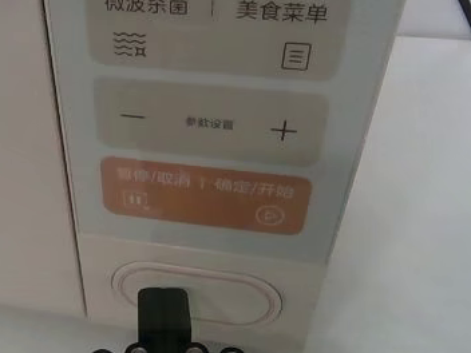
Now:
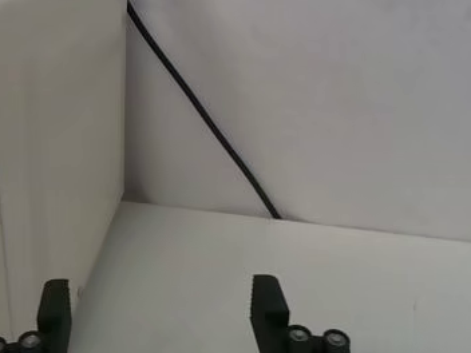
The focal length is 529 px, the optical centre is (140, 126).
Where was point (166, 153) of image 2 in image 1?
out of view
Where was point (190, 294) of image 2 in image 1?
[418, 128]
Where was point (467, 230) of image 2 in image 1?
out of view
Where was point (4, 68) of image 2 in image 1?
out of view
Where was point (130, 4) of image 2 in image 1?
out of view
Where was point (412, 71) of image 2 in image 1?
out of view
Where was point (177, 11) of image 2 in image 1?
out of view
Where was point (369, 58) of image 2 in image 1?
out of view
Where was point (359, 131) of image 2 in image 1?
out of view
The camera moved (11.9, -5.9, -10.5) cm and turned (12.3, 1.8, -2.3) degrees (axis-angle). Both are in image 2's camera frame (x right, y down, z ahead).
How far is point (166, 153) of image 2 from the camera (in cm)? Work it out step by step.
Same point in image 1: out of view, so can't triangulate
Depth by eye: about 52.0 cm
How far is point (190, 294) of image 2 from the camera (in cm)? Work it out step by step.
Same point in image 1: (418, 128)
Lens distortion: small
Without the rotation = (418, 128) rotated by (-12.3, -1.8, 2.3) degrees = (401, 254)
Shift in x = 401 - 190 = 211 px
Pixels from centre = 401 - 140 = 261 px
Depth = (focal length * move right - pixels from centre * move ahead) / shift = (529 * 11.9 - 261 * (-10.5)) / 211 = (6295.1 - (-2740.5)) / 211 = 9035.6 / 211 = 42.8 cm
